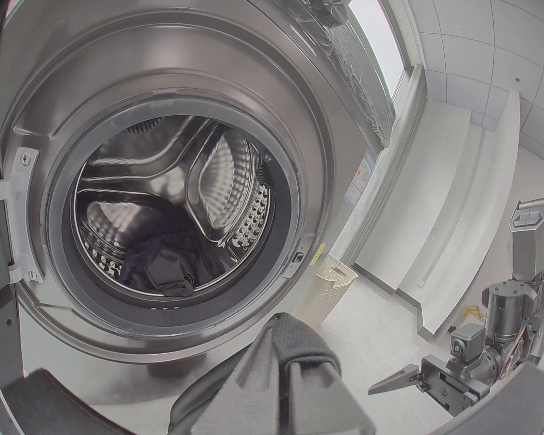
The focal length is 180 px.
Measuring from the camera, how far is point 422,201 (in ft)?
5.711

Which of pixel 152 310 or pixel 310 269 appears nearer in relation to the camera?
pixel 152 310

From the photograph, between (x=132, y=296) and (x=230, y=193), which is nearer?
(x=132, y=296)

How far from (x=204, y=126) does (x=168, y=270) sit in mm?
340

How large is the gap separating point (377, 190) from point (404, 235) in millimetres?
742

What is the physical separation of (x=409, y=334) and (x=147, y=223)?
1.921 metres

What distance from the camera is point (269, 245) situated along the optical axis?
1.031ft

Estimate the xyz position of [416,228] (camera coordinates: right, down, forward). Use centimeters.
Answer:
(176.1, 10.4, 175.6)

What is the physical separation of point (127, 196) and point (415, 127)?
9.318ft

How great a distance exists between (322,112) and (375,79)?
0.527ft

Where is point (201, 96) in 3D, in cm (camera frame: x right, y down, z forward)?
(-6.1, -10.5, 13.1)

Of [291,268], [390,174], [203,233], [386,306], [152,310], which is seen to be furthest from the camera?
[390,174]

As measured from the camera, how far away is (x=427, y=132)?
1720mm

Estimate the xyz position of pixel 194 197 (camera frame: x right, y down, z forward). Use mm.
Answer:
(-204, -54, 444)

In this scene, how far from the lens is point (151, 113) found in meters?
0.114

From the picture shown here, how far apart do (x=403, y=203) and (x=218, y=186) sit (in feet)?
7.495

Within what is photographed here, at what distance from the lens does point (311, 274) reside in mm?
382

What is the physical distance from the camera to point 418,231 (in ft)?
5.701

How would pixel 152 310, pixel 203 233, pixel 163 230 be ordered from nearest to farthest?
pixel 152 310 → pixel 163 230 → pixel 203 233

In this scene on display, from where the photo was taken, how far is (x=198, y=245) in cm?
40.4

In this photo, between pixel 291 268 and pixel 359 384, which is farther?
pixel 359 384

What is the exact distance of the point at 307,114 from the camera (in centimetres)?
20.2

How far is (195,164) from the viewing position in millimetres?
411
